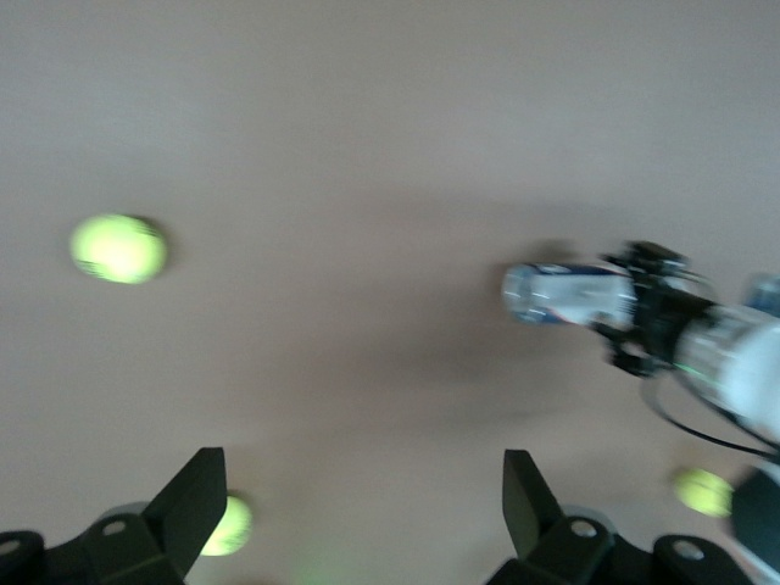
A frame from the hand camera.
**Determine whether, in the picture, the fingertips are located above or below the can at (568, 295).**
Below.

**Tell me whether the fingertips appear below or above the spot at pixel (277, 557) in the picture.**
Above.

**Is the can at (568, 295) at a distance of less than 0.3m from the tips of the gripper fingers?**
No.

